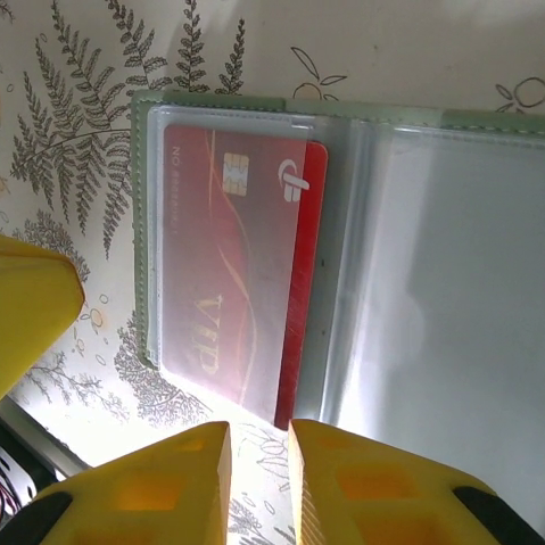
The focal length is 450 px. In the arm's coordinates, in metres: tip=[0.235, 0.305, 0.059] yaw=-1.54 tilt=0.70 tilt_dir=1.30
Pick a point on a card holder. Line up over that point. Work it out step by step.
Card holder: at (460, 327)
Spot straight below the gripper: (345, 374)
Offset right in the picture ~ 0.028 m
Offset up in the picture ~ 0.019 m
Picture right, in the arm's axes = (cos(yaw), sin(yaw)) = (cos(-1.54), sin(-1.54)) = (0.031, -1.000)
Picture up, in the arm's axes = (-sin(yaw), cos(yaw)) = (1.000, 0.031)
Move = offset right * picture right + offset up * picture up = 0.028 * (0.031, -1.000) + 0.019 * (1.000, 0.031) = (0.020, -0.027) m
Target = tip + move = (0.235, 0.305) + (0.020, -0.027) = (0.255, 0.278) m
Distance to move = sqrt(0.020**2 + (-0.027)**2) = 0.034 m
Lined up before moving (within 0.02 m)? 0.034 >= 0.02, so no
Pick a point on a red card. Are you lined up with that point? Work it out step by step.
Red card: at (234, 250)
Spot straight below the gripper: (345, 374)
Offset right in the picture ~ -0.033 m
Offset up in the picture ~ 0.032 m
Picture right, in the arm's axes = (cos(yaw), sin(yaw)) = (cos(-1.54), sin(-1.54)) = (0.031, -1.000)
Picture up, in the arm's axes = (-sin(yaw), cos(yaw)) = (1.000, 0.031)
Move = offset right * picture right + offset up * picture up = -0.033 * (0.031, -1.000) + 0.032 * (1.000, 0.031) = (0.031, 0.034) m
Target = tip + move = (0.235, 0.305) + (0.031, 0.034) = (0.266, 0.339) m
Distance to move = sqrt(0.031**2 + 0.034**2) = 0.046 m
Lined up (within 0.02 m)? 0.046 >= 0.02, so no
